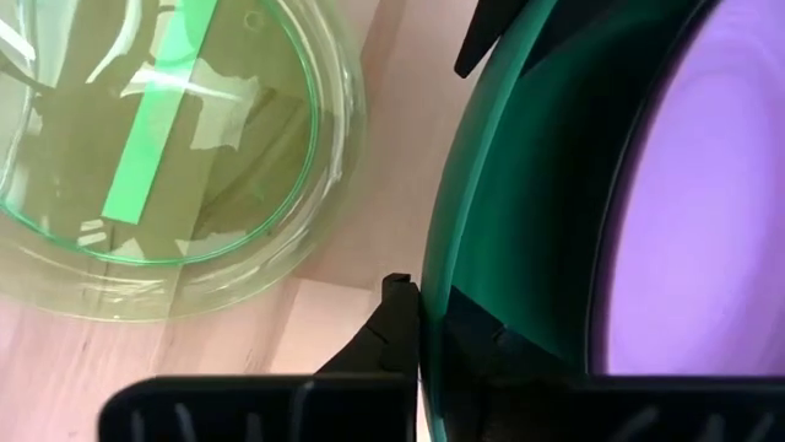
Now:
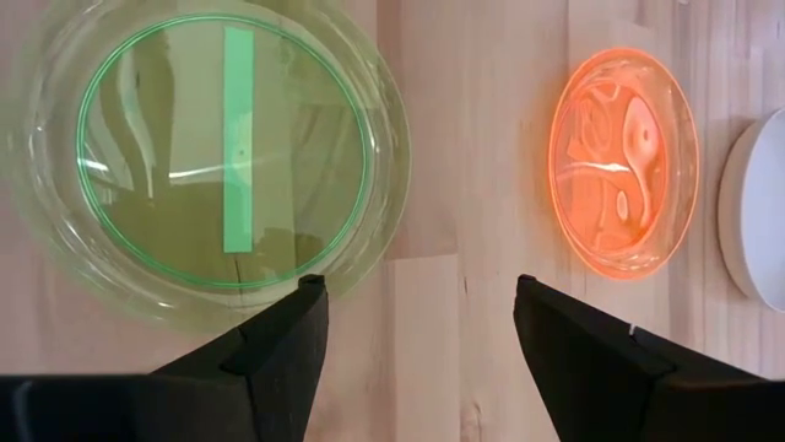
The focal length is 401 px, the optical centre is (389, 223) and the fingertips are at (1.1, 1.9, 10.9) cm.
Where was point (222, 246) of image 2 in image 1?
[101, 208]
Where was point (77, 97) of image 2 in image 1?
out of view
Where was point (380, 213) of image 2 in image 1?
[301, 229]
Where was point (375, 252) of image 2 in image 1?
[284, 265]
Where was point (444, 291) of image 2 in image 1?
[345, 324]
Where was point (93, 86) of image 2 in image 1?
out of view
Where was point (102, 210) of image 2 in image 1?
out of view
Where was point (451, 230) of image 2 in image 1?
[375, 267]
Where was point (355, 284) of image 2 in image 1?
[255, 291]
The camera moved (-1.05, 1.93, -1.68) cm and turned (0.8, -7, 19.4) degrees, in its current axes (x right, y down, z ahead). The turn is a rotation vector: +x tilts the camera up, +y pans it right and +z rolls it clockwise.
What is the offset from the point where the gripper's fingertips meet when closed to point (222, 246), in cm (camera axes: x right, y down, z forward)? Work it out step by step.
Match in image 1: (101, 208)
Lens distortion: small
With the camera's turn undone = (101, 208) rotated by (-0.8, 7, -19.4) degrees = (180, 296)
Shift in y = 296 − 246 = 50 px
Pixels from centre = 296 − 223 = 73 px
Depth = (focal length × move down − pixels from centre × move ahead) / shift = (401 × 1.93 − 73 × (-1.68)) / 50 = (773.93 − (-122.64)) / 50 = 896.57 / 50 = 17.9 cm
Right of the camera = (x − centre x) × depth / focal length = (222 − 389) × 17.9 / 401 = -7.5 cm
Down from the camera = (y − centre y) × depth / focal length = (246 − 223) × 17.9 / 401 = 1.0 cm
Offset = (right, down, depth) − fingertips = (-7.5, 1.0, 17.9) − (1.1, 1.9, 10.9) = (-8.6, -0.9, 7.0) cm
Between the fingers? no
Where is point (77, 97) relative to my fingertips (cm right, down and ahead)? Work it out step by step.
Match in image 1: out of view, so can't triangulate
Depth by eye ≈ 15.4 cm
Right of the camera = (x − centre x) × depth / focal length = (77 − 389) × 15.4 / 401 = -12.0 cm
Down from the camera = (y − centre y) × depth / focal length = (97 − 223) × 15.4 / 401 = -4.8 cm
Offset = (right, down, depth) − fingertips = (-12.0, -4.8, 15.4) − (1.1, 1.9, 10.9) = (-13.1, -6.7, 4.5) cm
Between the fingers? no
